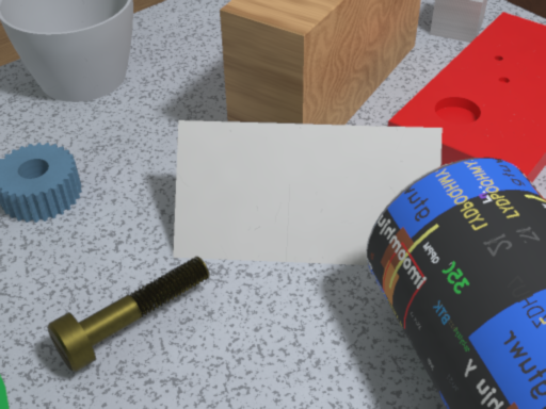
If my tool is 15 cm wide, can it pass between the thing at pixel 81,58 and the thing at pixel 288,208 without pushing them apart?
no
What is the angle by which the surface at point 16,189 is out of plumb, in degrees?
89
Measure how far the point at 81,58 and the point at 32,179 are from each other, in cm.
8
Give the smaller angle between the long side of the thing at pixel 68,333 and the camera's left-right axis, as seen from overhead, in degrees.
38
